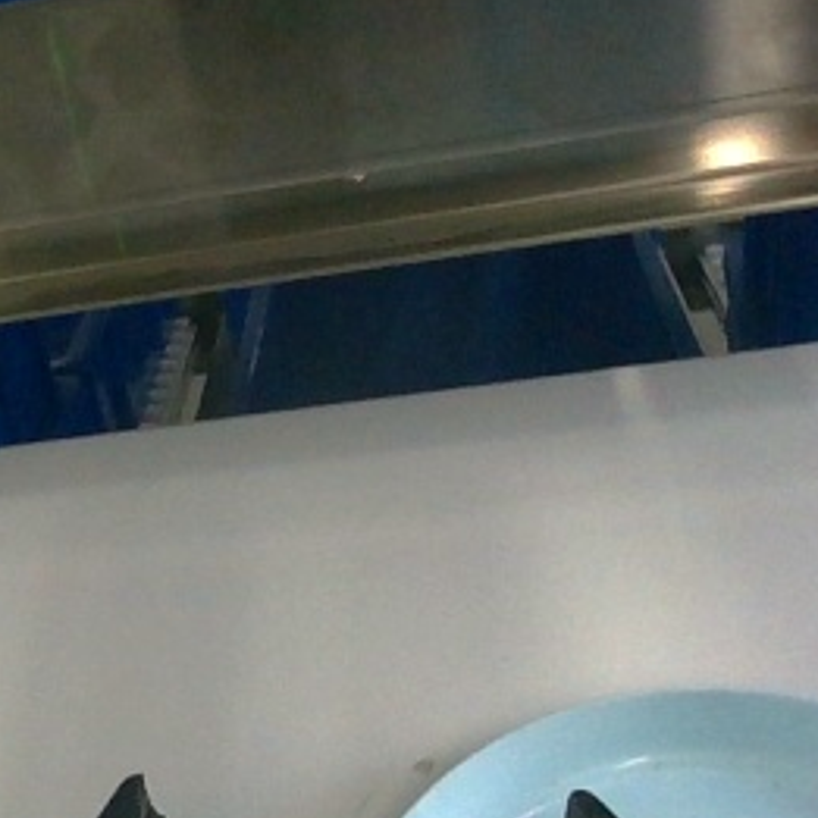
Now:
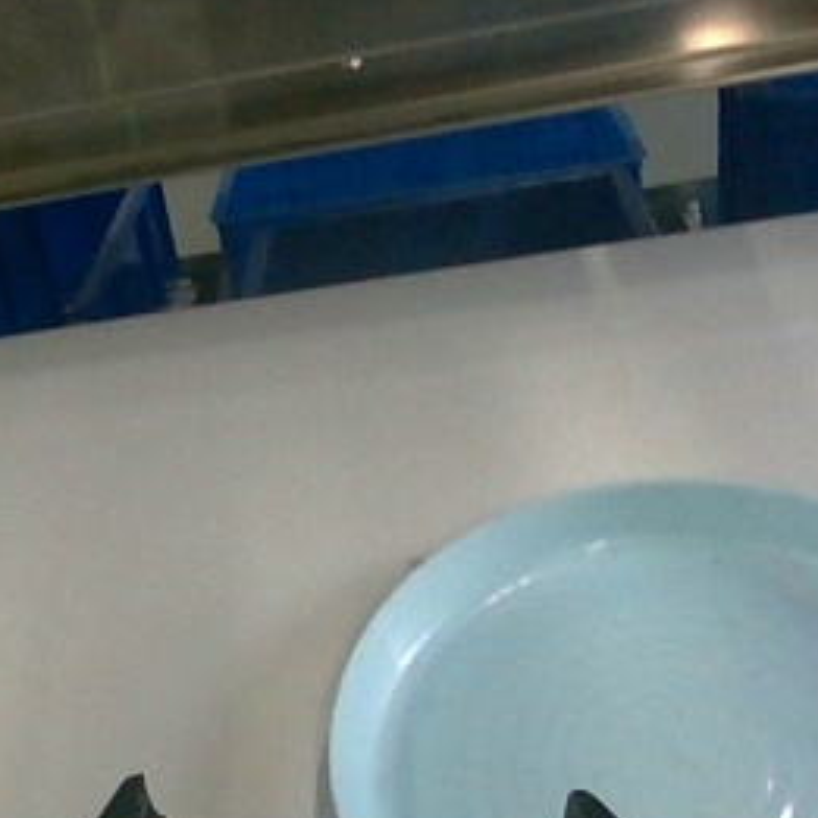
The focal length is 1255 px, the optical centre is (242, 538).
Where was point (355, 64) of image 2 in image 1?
[358, 178]
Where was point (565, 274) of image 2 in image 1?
[594, 401]
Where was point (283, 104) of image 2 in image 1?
[276, 222]
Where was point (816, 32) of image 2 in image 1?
out of view
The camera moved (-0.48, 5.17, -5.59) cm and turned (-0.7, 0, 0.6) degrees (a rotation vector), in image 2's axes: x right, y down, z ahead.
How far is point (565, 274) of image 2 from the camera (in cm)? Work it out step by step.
Match in image 1: (594, 401)
Lens distortion: small
Corrected for the turn = (594, 401) rotated by (0.7, 0, -0.6) degrees = (593, 382)
Disparity in y = 382 - 274 = 108 px
Pixels from centre = 382 - 538 = -156 px
Depth = (focal length * move down - pixels from centre * move ahead) / disparity = (1255 * 5.17 - (-156) * (-5.59)) / 108 = (6488.35 - 872.04) / 108 = 5616.31 / 108 = 52.0 cm
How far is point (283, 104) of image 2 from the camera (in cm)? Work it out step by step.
Match in image 1: (276, 222)
Lens distortion: small
Corrected for the turn = (276, 222) rotated by (0.7, 0, -0.6) degrees = (273, 205)
Disparity in y = 205 - 104 = 101 px
Pixels from centre = 205 - 538 = -333 px
Depth = (focal length * move down - pixels from centre * move ahead) / disparity = (1255 * 5.17 - (-333) * (-5.59)) / 101 = (6488.35 - 1861.47) / 101 = 4626.88 / 101 = 45.8 cm
